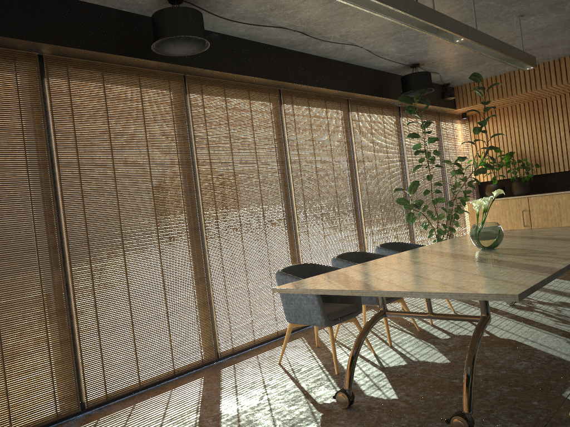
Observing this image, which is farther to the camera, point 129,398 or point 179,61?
point 179,61

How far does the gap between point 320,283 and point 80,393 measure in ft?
7.49

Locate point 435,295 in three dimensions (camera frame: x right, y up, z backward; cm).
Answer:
(87, -48, -287)

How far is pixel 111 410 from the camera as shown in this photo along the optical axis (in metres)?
4.19

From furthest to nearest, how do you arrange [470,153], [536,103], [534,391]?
[470,153], [536,103], [534,391]

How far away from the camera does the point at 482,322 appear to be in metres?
3.33

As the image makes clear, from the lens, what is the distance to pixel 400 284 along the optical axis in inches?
129

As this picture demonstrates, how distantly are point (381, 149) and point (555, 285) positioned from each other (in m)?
3.21

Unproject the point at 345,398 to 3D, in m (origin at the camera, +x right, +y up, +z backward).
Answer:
(0.44, -1.36, -3.62)

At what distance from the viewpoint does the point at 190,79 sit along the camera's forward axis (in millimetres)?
5268

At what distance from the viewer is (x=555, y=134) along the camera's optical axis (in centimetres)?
952

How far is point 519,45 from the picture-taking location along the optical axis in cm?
717

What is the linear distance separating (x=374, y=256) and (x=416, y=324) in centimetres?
89

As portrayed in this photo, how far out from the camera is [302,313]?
4637mm

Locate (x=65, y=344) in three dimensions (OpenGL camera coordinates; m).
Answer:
(-1.83, -1.09, -4.11)

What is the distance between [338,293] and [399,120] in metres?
5.66

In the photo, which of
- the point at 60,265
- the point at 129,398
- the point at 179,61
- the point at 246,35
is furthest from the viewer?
the point at 246,35

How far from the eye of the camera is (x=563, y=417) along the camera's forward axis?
3114 mm

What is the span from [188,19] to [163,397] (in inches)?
129

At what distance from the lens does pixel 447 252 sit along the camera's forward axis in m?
4.70

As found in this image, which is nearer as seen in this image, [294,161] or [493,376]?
[493,376]

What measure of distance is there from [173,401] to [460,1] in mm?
4883

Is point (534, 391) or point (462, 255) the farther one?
point (462, 255)
